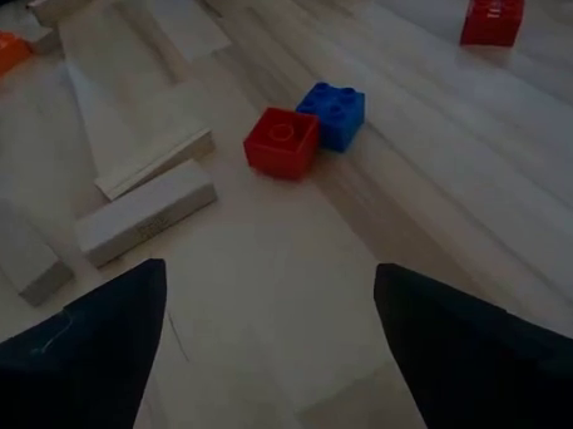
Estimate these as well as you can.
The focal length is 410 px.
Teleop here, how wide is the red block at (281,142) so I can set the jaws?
3.8 centimetres
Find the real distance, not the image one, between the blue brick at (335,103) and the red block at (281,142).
4.1 centimetres
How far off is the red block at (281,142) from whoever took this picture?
21.9 centimetres
